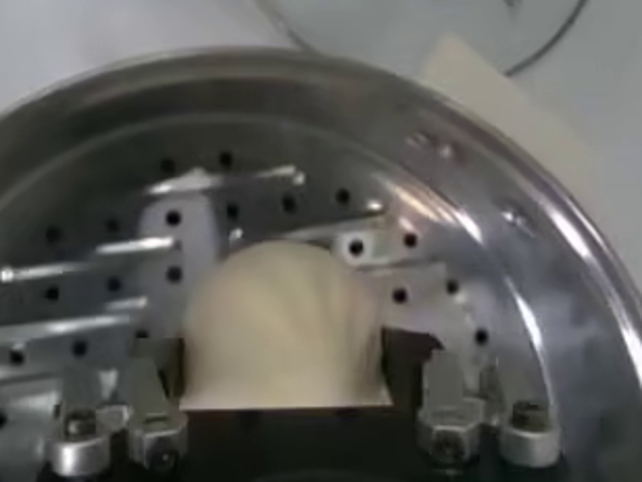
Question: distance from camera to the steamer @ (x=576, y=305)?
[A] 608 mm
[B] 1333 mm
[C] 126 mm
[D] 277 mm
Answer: [D]

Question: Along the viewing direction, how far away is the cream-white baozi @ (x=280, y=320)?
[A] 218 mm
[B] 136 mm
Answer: [A]

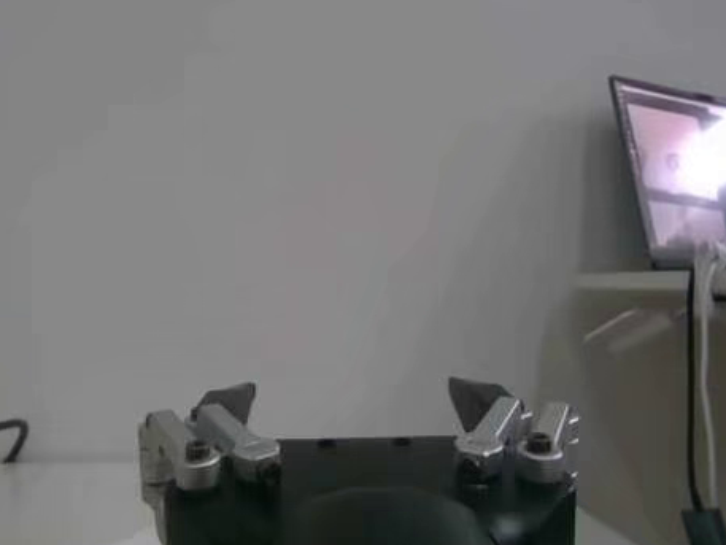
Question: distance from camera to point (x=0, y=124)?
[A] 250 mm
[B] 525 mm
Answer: [B]

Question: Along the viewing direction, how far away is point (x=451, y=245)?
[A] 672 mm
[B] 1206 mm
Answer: [A]

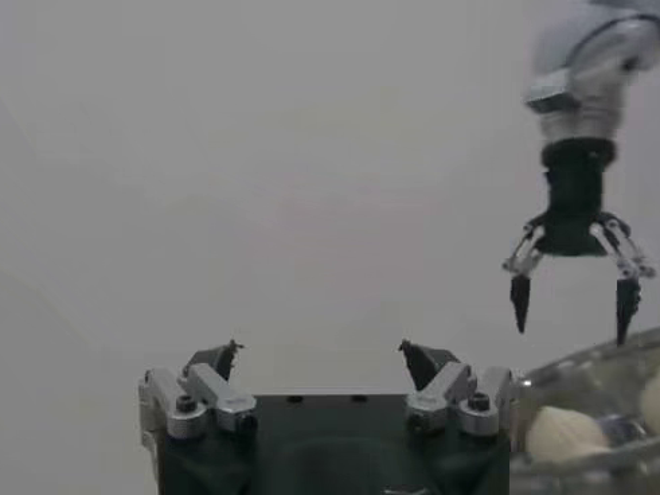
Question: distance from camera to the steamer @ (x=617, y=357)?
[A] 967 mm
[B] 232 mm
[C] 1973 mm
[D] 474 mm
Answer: [D]

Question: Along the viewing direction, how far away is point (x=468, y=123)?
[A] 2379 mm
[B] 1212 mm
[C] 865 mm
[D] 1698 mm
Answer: [C]

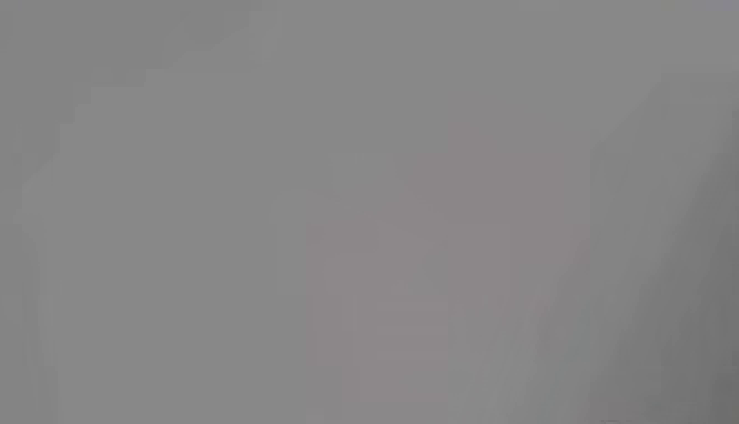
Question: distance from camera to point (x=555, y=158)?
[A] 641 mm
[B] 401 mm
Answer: [A]

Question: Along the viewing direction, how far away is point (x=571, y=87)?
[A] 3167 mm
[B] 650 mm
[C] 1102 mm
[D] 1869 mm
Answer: [B]

